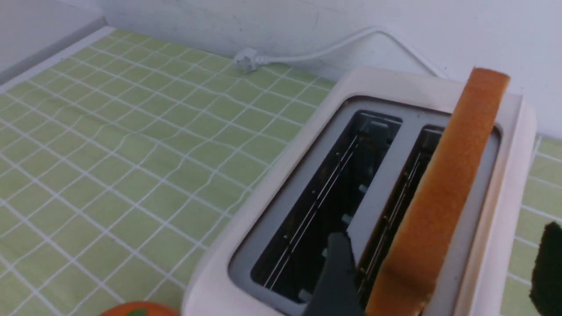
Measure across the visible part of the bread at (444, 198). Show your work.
Physical span ≈ 1.7 cm
Edges: (417, 188), (463, 205)
Span in pixels = √((463 - 417)² + (205 - 188)²) = 49 px
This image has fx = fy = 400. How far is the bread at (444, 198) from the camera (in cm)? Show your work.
Depth = focal length × physical span / span in pixels = 400 × 1.7 / 49 = 13.9 cm
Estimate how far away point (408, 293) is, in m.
0.13
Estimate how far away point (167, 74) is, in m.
0.66
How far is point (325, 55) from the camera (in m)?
0.56
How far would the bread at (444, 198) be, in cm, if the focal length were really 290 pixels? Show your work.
Depth = focal length × physical span / span in pixels = 290 × 1.7 / 49 = 10.1 cm
